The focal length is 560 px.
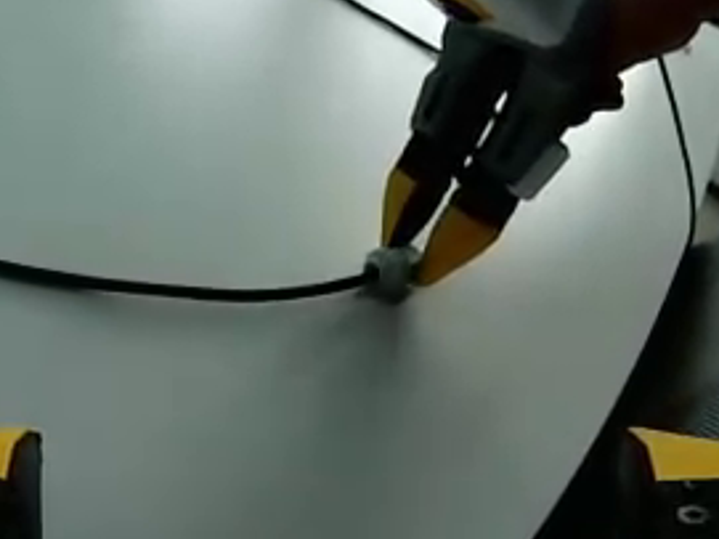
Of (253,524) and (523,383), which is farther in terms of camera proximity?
(523,383)

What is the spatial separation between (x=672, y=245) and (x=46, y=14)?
56.8cm

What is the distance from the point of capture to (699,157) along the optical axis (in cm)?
53.3

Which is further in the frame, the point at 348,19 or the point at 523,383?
the point at 348,19

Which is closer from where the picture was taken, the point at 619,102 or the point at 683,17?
the point at 683,17

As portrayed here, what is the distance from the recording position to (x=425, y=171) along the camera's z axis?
0.283 meters

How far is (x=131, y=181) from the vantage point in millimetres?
297

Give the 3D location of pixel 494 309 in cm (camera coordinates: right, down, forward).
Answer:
(7.4, 2.3, 30.1)

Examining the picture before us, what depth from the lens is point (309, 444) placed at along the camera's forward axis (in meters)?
0.222

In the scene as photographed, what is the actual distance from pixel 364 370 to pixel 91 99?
10.17 inches

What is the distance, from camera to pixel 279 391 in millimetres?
235

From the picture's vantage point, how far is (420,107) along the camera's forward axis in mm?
284

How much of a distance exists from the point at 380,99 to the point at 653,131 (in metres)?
0.328

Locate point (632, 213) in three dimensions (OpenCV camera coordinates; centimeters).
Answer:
(21.8, -3.8, 41.0)

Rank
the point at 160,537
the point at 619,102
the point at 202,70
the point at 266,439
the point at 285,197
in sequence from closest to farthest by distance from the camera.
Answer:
the point at 160,537 < the point at 266,439 < the point at 619,102 < the point at 285,197 < the point at 202,70

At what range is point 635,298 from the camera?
33.8 centimetres

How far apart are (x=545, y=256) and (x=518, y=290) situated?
4.3 cm

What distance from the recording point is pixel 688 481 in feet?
0.283

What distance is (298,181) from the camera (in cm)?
33.5

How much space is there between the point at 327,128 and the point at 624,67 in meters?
0.210

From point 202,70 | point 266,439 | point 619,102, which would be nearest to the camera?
point 266,439

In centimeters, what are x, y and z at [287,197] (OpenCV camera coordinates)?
(-4.1, -4.1, 32.1)

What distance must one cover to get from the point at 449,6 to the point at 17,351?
0.238m
